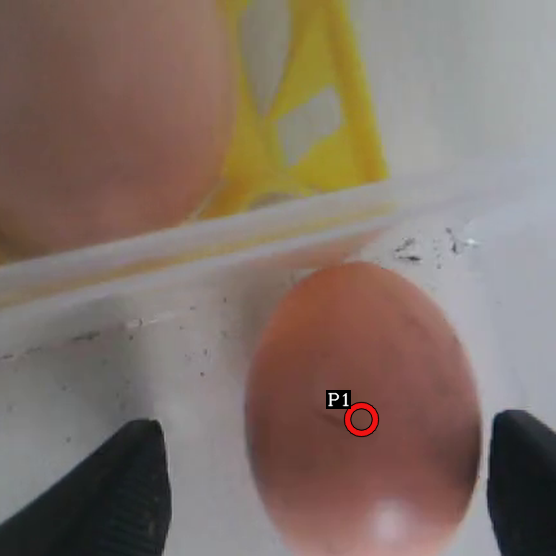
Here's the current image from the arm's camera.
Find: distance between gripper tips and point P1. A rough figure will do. 1 in
